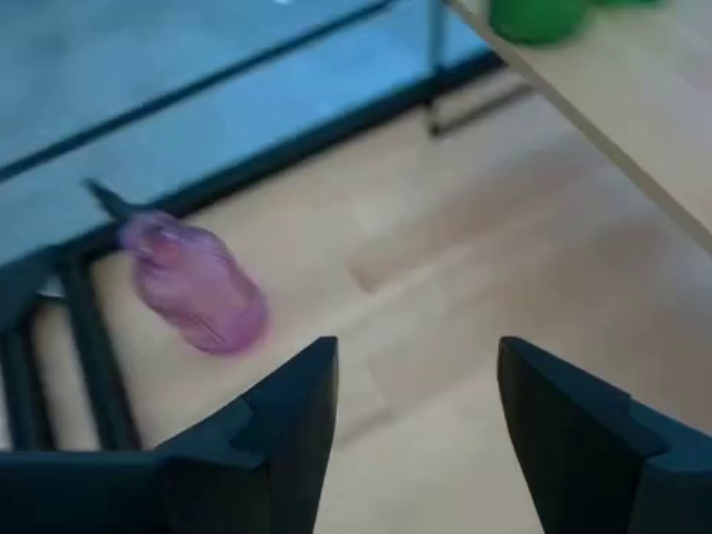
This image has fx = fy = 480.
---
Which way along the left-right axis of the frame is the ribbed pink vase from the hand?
left
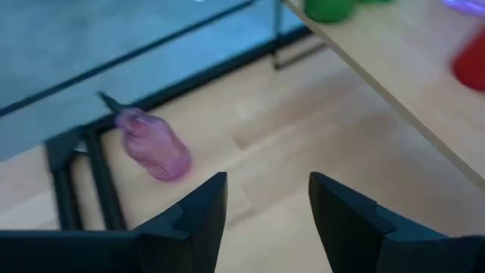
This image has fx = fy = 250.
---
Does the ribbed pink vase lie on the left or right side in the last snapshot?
left
